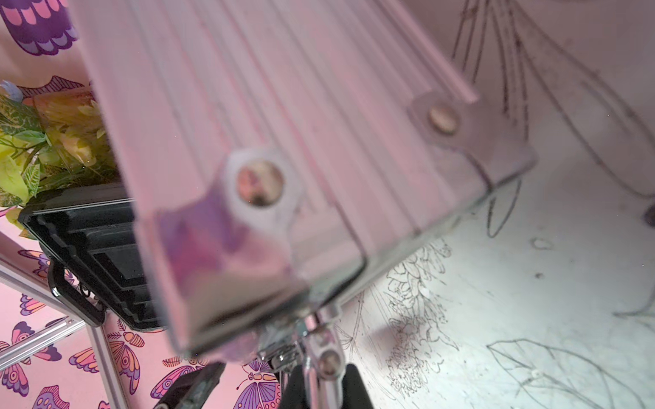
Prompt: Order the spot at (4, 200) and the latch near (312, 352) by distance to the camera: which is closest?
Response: The latch near (312, 352)

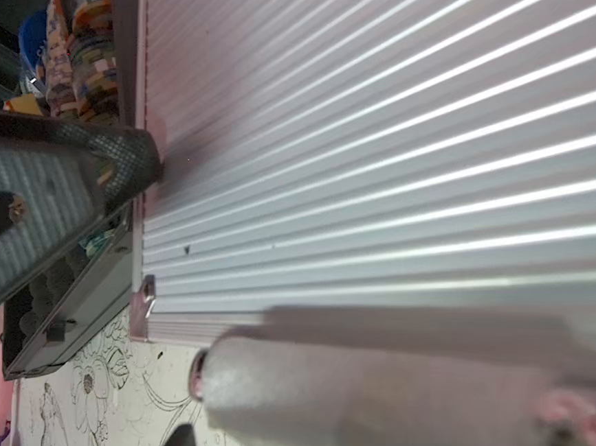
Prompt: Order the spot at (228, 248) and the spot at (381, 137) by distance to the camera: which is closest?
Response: The spot at (381, 137)

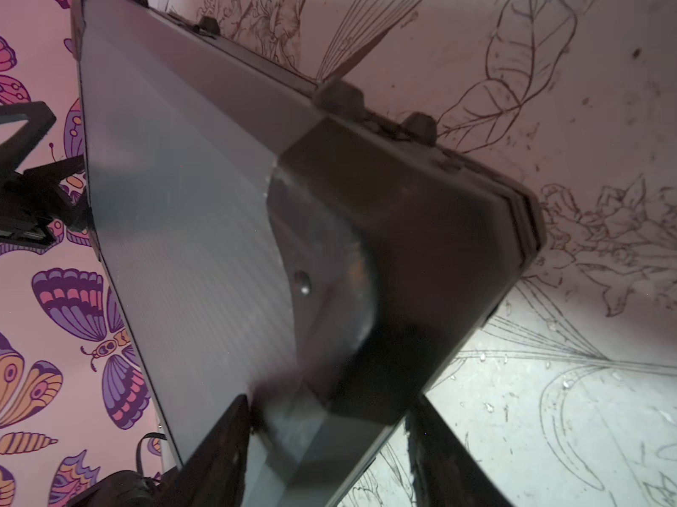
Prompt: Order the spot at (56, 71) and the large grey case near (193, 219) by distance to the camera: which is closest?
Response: The large grey case near (193, 219)

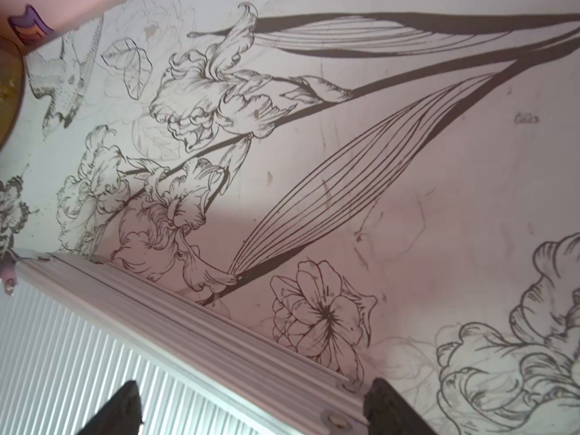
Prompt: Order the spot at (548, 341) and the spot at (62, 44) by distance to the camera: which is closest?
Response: The spot at (548, 341)

